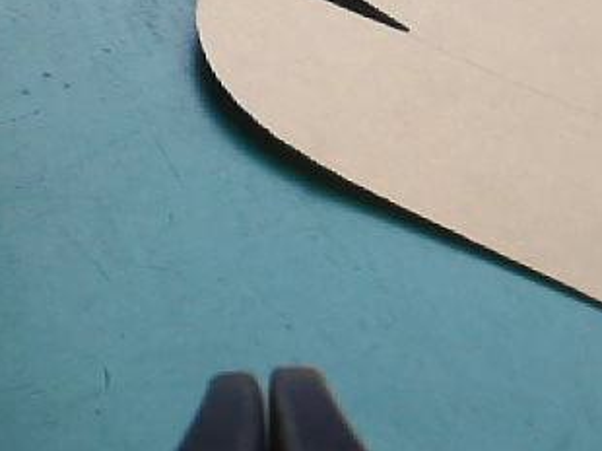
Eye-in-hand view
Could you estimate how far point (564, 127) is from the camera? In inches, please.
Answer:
16 in
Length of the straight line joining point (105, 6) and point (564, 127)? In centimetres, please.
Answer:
21 cm
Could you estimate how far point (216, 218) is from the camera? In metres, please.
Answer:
0.36 m
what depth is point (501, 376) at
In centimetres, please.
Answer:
33 cm
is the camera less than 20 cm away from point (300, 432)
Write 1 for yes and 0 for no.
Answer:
1
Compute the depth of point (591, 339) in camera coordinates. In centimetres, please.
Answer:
34 cm
